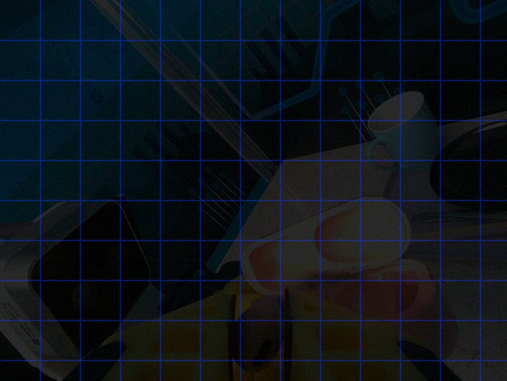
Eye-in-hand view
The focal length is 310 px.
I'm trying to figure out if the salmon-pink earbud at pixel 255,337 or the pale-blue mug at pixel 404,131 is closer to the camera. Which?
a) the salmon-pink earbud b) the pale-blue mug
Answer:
a
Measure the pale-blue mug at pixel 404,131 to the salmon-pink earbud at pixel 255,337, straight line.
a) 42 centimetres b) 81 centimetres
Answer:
a
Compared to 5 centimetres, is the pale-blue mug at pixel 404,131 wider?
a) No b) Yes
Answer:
b
